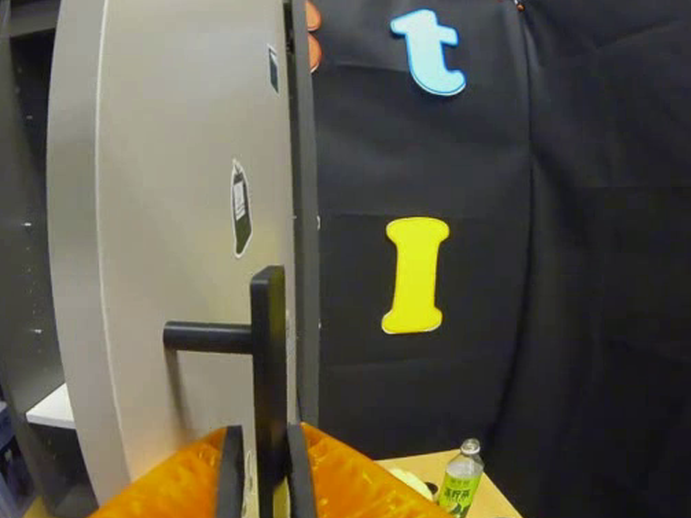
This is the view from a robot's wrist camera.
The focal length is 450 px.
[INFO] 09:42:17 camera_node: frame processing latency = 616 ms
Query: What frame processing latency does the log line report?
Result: 616 ms
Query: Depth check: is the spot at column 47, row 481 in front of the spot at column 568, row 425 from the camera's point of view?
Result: Yes
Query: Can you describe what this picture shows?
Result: A pale door-like panel with a black handle stands open in front of a black cloth backdrop decorated with colourful letters, with a bottle on a surface below and orange gripper fingers at the bottom edge.
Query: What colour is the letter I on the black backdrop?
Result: The letter I is yellow.
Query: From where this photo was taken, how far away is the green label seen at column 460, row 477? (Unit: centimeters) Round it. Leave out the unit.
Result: 59
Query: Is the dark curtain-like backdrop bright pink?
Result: No, the backdrop is black.
